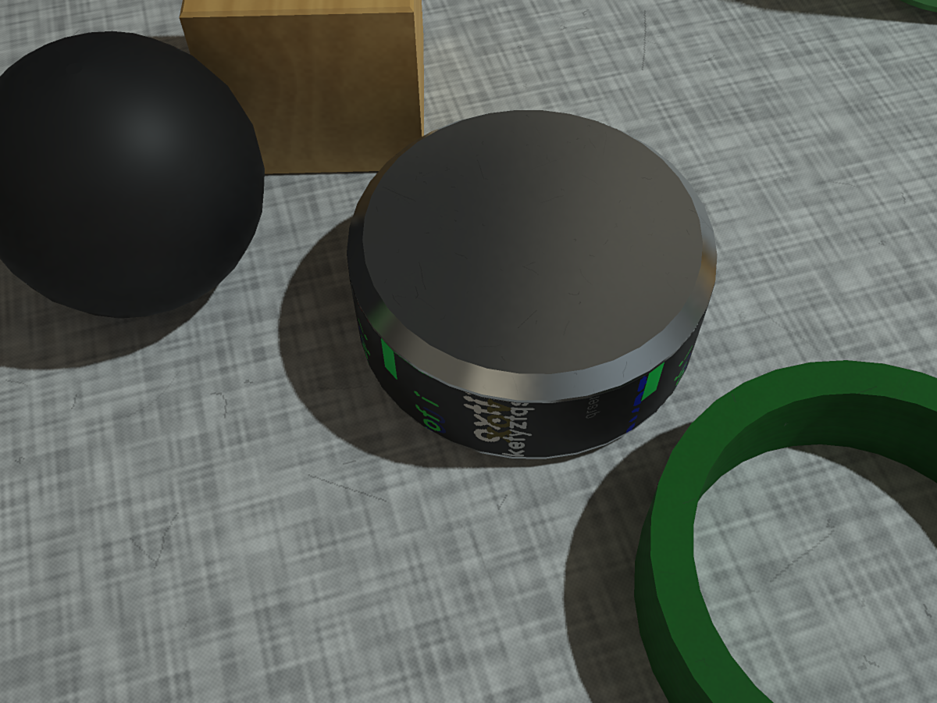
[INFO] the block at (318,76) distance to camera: 25 cm
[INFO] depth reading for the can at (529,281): 22 cm
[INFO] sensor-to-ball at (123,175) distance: 20 cm
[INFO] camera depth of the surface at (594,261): 22 cm
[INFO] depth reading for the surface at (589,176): 23 cm
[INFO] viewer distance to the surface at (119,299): 22 cm
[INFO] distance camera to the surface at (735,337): 25 cm
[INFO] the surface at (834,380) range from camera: 21 cm
